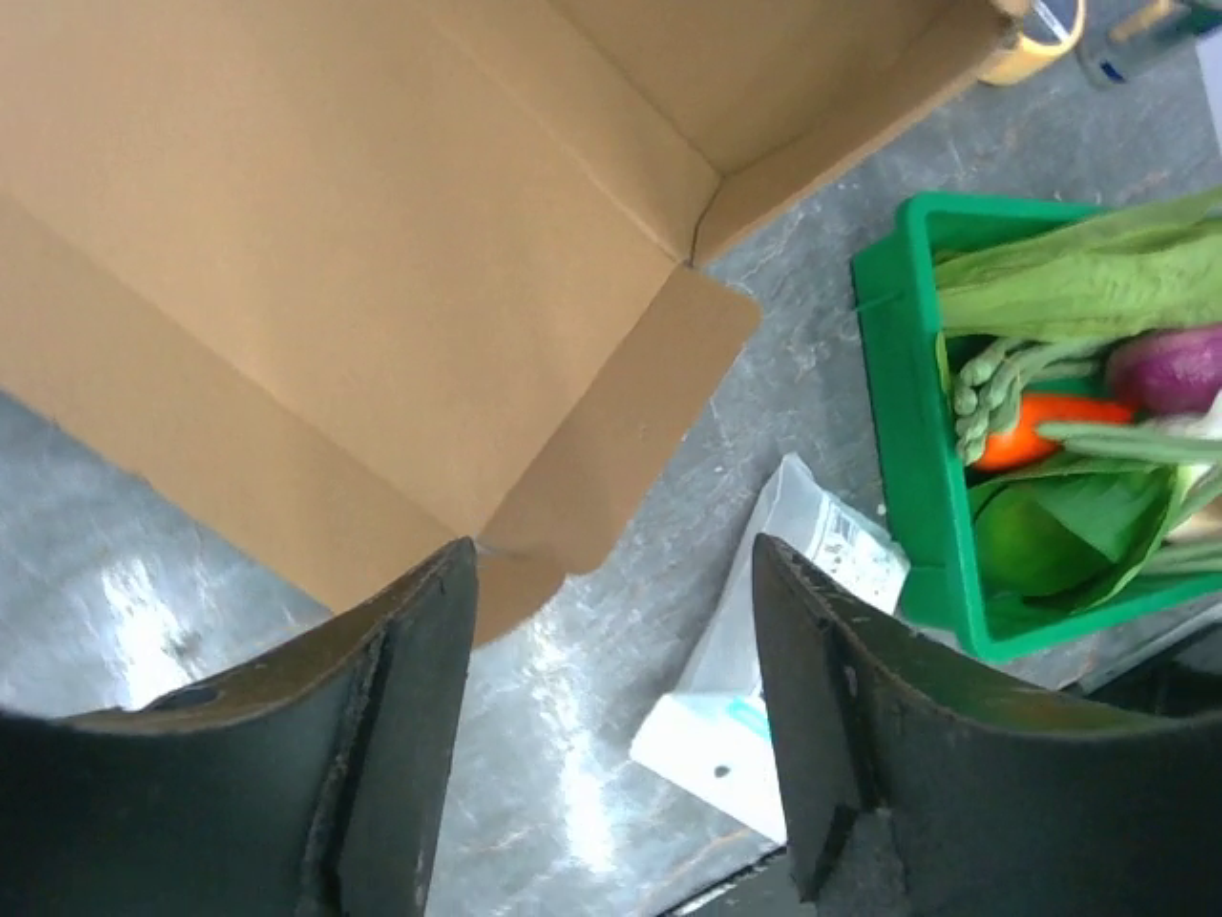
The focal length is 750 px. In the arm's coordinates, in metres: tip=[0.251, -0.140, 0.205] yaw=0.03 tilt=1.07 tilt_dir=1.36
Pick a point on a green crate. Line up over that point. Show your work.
Green crate: at (944, 597)
Where the gripper would land: (436, 567)
Gap right in the image: about 0.256 m
Gap up in the image: about -0.016 m
Image right, in the arm's axes = (cos(yaw), sin(yaw)) = (cos(0.03), sin(0.03)) = (1.000, 0.030)
Image up, in the arm's axes = (-sin(yaw), cos(yaw)) = (-0.030, 1.000)
Move = gap right * image right + gap up * image up = 0.256 * (1.000, 0.030) + (-0.016) * (-0.030, 1.000) = (0.256, -0.008) m
New position = tip + move = (0.251, -0.140) + (0.256, -0.008) = (0.507, -0.148) m
Length of the move = sqrt(0.256^2 + (-0.008)^2) = 0.256 m
Lined up to begin with (within 0.02 m)? 0.256 >= 0.02, so no
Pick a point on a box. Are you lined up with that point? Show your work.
Box: at (350, 276)
Where the gripper would land: (436, 567)
Gap right in the image: about -0.042 m
Gap up in the image: about 0.123 m
Image right, in the arm's axes = (cos(yaw), sin(yaw)) = (cos(0.03), sin(0.03)) = (1.000, 0.030)
Image up, in the arm's axes = (-sin(yaw), cos(yaw)) = (-0.030, 1.000)
Move = gap right * image right + gap up * image up = -0.042 * (1.000, 0.030) + 0.123 * (-0.030, 1.000) = (-0.046, 0.122) m
New position = tip + move = (0.251, -0.140) + (-0.046, 0.122) = (0.205, -0.018) m
Length of the move = sqrt((-0.046)^2 + 0.122^2) = 0.130 m
Lined up (within 0.02 m)? 0.130 >= 0.02, so no
